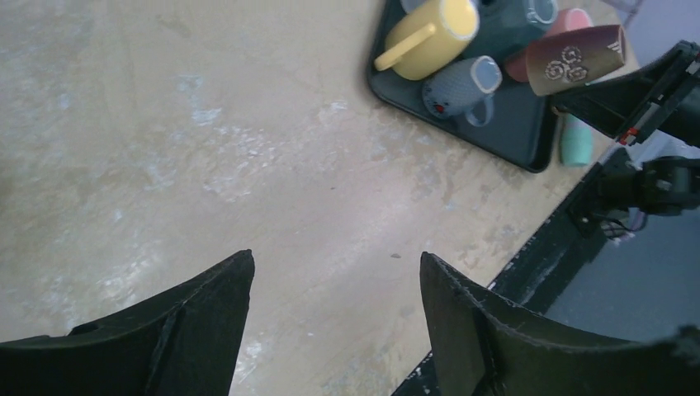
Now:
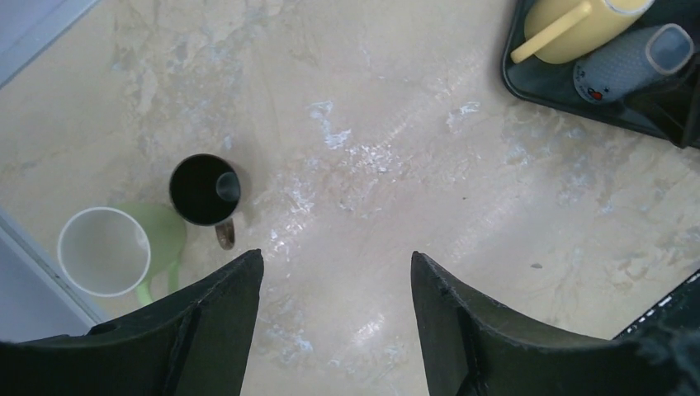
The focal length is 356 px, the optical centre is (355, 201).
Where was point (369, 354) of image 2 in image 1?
hidden
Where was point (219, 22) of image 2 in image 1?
out of view
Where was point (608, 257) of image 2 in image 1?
[451, 248]
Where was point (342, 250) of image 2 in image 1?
[203, 235]
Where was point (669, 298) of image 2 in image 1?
[494, 283]
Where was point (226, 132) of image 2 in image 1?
[63, 88]
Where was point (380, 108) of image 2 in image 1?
[254, 92]
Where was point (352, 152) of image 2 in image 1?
[222, 131]
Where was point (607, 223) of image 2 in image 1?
[450, 218]
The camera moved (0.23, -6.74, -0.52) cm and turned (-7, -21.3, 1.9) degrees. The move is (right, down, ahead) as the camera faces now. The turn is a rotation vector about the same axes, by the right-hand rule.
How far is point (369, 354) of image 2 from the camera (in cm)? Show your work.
Same point in image 1: hidden, so can't triangulate
Depth by eye: about 43.6 cm
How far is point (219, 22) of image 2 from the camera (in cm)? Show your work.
Same point in image 1: out of view, so can't triangulate
Depth by eye: about 39.6 cm
